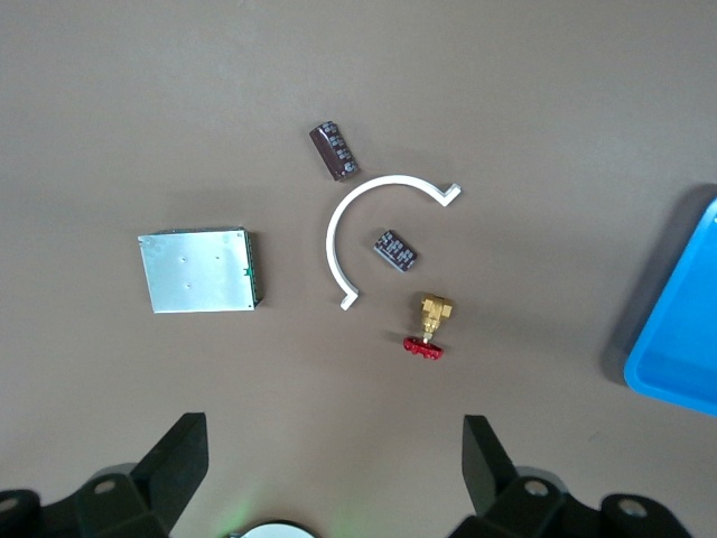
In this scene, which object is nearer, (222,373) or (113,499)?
(113,499)

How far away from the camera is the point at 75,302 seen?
580 mm

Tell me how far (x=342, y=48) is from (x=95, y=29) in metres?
0.279

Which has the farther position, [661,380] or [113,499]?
[661,380]

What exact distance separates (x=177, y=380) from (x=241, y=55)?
1.411 ft

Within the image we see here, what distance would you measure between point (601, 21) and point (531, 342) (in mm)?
370

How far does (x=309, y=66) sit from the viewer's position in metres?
0.483

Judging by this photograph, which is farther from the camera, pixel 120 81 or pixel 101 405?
pixel 101 405

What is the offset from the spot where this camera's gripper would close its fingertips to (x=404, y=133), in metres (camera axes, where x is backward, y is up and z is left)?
(-0.333, 0.222, -0.059)

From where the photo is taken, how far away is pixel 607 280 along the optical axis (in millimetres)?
528

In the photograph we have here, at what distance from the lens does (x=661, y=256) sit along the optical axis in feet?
1.693

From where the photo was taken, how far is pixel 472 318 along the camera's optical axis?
55.3 cm

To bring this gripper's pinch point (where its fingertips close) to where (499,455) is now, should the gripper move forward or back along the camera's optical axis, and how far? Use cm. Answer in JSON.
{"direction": "back", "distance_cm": 4.3}

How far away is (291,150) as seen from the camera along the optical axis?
1.672 feet

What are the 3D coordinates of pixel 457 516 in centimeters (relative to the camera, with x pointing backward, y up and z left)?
(-64.0, -36.0, -14.2)

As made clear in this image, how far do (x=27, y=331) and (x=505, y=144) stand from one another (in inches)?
26.60

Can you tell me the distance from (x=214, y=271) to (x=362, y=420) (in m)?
0.286

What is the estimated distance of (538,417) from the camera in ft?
1.922

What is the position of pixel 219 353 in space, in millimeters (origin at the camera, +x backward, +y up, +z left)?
(-589, -108, 194)

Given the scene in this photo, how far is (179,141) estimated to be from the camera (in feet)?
1.686

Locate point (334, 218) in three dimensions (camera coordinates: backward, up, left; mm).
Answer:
(-508, 65, 32)

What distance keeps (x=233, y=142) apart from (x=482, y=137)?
0.948ft

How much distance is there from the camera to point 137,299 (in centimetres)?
57.4

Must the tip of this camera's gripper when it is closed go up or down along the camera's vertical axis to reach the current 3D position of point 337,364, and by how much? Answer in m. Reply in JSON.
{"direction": "down", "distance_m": 0.060}

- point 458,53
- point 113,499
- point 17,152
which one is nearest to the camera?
point 113,499

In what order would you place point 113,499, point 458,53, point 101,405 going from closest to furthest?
1. point 113,499
2. point 458,53
3. point 101,405

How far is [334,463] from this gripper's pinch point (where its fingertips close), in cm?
51.0
